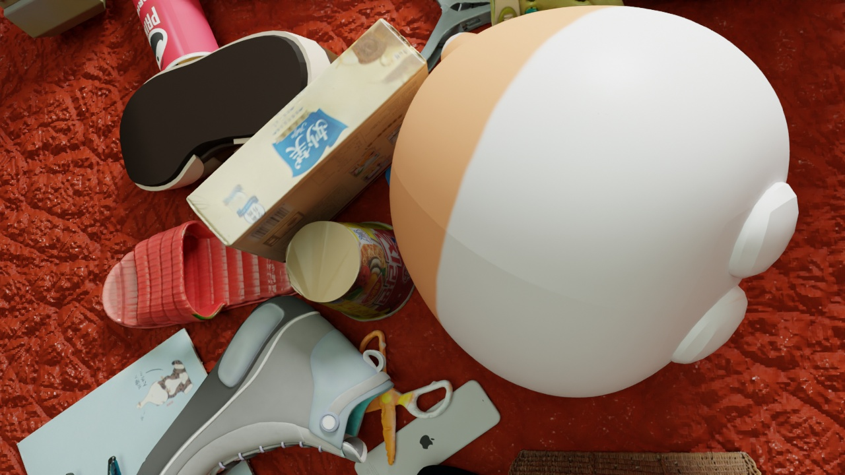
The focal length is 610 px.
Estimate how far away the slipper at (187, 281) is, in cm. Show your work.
Edges: (110, 317), (283, 263)
Physical size parallel to the image plane ~ 18.6 cm
Size in the image = sqrt((283 - 110)**2 + (317 - 263)**2) = 181 px
Depth = focal length * physical size / size in the image = 610 * 18.6 / 181 = 62.7 cm
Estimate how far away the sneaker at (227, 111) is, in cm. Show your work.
Edges: (136, 184), (301, 35)
Physical size parallel to the image plane ~ 22.7 cm
Size in the image = sqrt((301 - 136)**2 + (184 - 35)**2) = 222 px
Depth = focal length * physical size / size in the image = 610 * 22.7 / 222 = 62.4 cm
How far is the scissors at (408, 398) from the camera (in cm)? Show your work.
Edges: (363, 338), (441, 414)
Physical size parallel to the image plane ~ 10.2 cm
Size in the image = sqrt((441 - 363)**2 + (414 - 338)**2) = 109 px
Depth = focal length * physical size / size in the image = 610 * 10.2 / 109 = 57.1 cm
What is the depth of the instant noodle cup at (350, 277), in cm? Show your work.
Edges: (285, 270), (407, 271)
Physical size parallel to the image plane ~ 11.0 cm
Size in the image = sqrt((407 - 285)**2 + (271 - 270)**2) = 122 px
Depth = focal length * physical size / size in the image = 610 * 11.0 / 122 = 55.0 cm
